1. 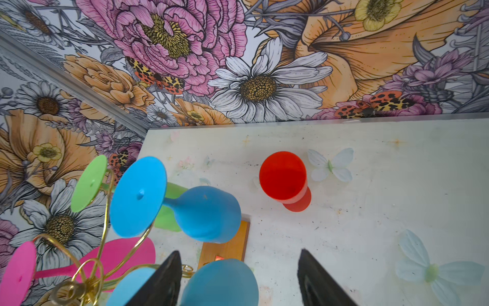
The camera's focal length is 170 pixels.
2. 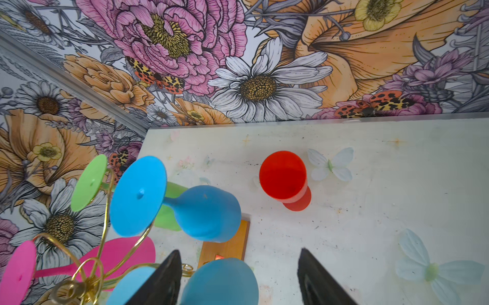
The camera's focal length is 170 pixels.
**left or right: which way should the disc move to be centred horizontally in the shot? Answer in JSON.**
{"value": "right"}

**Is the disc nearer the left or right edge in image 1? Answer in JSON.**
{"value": "left"}

